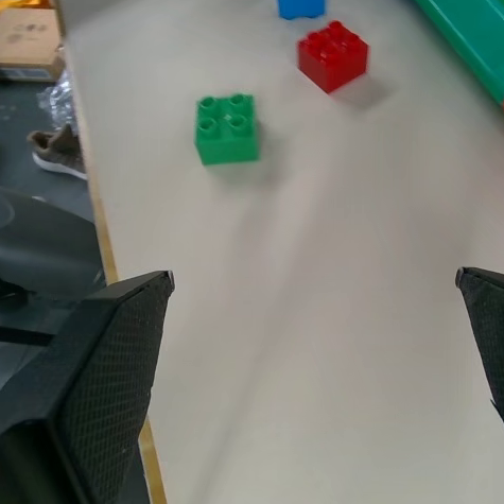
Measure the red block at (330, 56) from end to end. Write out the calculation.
Physical size ≈ 4.1 cm
Opposite edges: (304, 72), (361, 39)
Size in pixels = √((361 - 304)² + (72 - 39)²) = 66 px
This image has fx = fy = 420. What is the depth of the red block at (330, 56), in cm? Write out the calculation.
Depth = focal length · physical size / size in pixels = 420 · 4.1 / 66 = 26.1 cm
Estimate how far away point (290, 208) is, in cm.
22.6
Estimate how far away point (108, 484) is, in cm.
6.9
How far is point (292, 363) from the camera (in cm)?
18.8
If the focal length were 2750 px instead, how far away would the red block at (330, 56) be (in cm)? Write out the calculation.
Depth = focal length · physical size / size in pixels = 2750 · 4.1 / 66 = 170.8 cm
